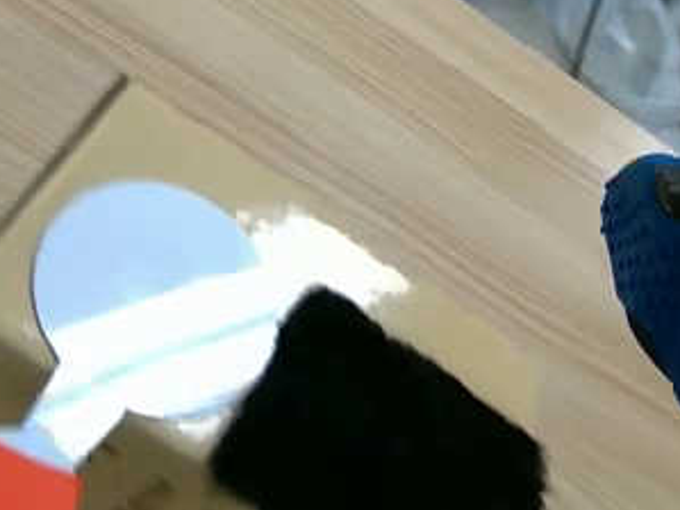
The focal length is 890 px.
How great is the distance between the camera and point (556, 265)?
507 mm

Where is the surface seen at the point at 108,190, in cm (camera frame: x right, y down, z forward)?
(-6.6, -1.9, 25.3)

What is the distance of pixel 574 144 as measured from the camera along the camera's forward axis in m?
0.571

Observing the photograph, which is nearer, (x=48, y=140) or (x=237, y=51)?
(x=48, y=140)

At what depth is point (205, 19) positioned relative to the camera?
454 millimetres

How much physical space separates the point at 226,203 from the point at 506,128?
0.309m

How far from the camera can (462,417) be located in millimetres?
275

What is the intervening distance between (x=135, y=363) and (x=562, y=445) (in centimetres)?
27.5

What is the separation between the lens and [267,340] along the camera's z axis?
257 mm

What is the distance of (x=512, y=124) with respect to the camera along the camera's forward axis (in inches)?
21.54

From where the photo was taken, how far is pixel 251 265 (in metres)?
0.266

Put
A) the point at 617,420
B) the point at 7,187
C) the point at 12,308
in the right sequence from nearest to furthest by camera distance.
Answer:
the point at 12,308 < the point at 7,187 < the point at 617,420

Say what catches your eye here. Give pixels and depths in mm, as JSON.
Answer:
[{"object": "paddle", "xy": [139, 301], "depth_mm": 242}]

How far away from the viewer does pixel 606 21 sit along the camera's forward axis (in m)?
1.837

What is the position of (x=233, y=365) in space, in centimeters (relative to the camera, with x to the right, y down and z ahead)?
(-2.9, 3.0, 24.9)

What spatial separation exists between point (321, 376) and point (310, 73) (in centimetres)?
25.4

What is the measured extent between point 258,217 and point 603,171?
359 mm

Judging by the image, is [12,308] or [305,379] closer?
[12,308]
